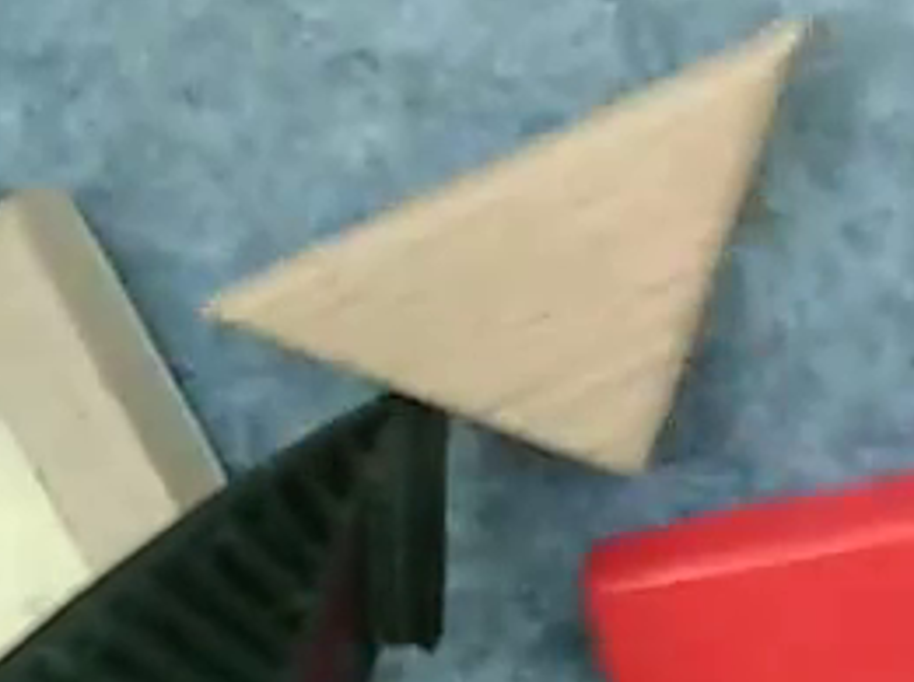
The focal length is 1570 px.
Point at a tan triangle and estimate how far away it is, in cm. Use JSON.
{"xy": [527, 295], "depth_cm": 10.8}
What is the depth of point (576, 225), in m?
0.106
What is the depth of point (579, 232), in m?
0.106
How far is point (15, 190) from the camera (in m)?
0.125
